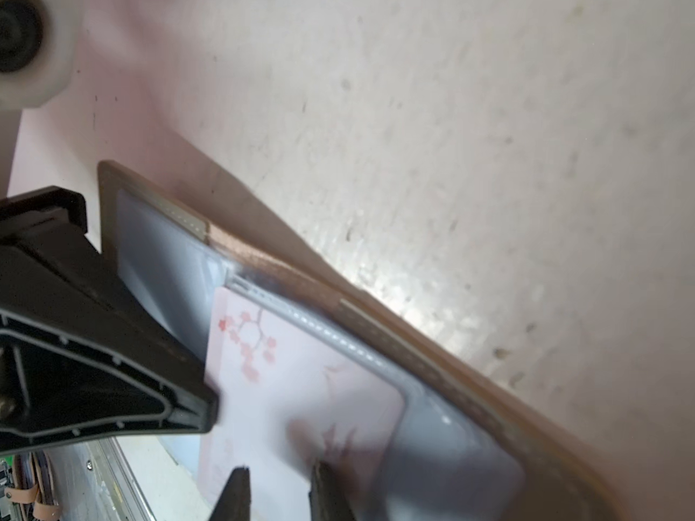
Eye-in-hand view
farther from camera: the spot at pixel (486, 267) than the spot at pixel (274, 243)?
no
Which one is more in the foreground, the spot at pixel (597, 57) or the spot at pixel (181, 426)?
the spot at pixel (597, 57)
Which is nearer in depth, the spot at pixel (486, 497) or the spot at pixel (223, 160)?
the spot at pixel (486, 497)
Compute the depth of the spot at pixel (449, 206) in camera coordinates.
0.069 metres
